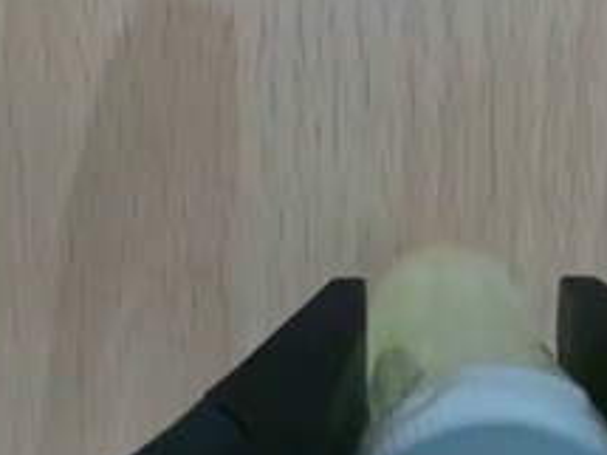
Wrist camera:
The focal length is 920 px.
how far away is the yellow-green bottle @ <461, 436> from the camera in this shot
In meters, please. Approx. 0.075m
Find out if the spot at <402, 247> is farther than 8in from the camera No
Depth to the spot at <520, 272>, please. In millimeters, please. Approx. 142mm
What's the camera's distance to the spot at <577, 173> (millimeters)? Approx. 139mm
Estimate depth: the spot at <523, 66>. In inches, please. Approx. 5.3in
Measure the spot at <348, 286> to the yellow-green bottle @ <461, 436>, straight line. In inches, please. Approx. 1.3in
